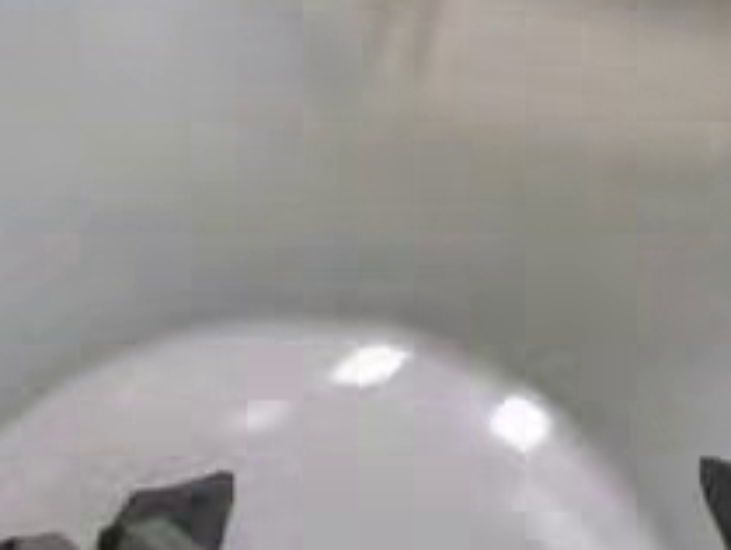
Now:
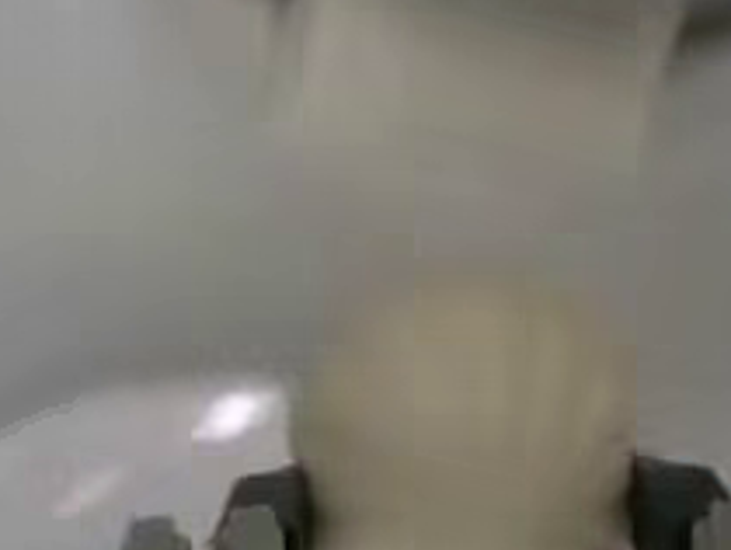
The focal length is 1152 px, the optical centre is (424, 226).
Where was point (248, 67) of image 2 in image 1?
[315, 17]
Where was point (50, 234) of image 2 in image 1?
[124, 183]
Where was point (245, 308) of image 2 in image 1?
[315, 255]
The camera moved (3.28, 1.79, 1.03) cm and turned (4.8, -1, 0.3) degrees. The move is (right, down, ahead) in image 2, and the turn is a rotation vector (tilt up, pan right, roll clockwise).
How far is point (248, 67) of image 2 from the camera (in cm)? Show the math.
Match in image 1: (315, 17)
Lens distortion: small
Corrected for the turn = (315, 17) rotated by (-4.8, 1, -0.3) degrees = (336, 116)
Shift in x = 336 - 248 = 88 px
Pixels from centre = 336 - 424 = -88 px
Depth = (focal length * move right - pixels from centre * move ahead) / shift = (1152 * 3.28 - (-88) * 1.03) / 88 = (3778.56 - (-90.64)) / 88 = 3869.2 / 88 = 44.0 cm
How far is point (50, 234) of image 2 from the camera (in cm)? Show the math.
Match in image 1: (124, 183)
Lens distortion: small
Corrected for the turn = (124, 183) rotated by (-4.8, 1, -0.3) degrees = (145, 281)
Shift in x = 145 - 50 = 95 px
Pixels from centre = 145 - 424 = -279 px
Depth = (focal length * move right - pixels from centre * move ahead) / shift = (1152 * 3.28 - (-279) * 1.03) / 95 = (3778.56 - (-287.37)) / 95 = 4065.93 / 95 = 42.8 cm
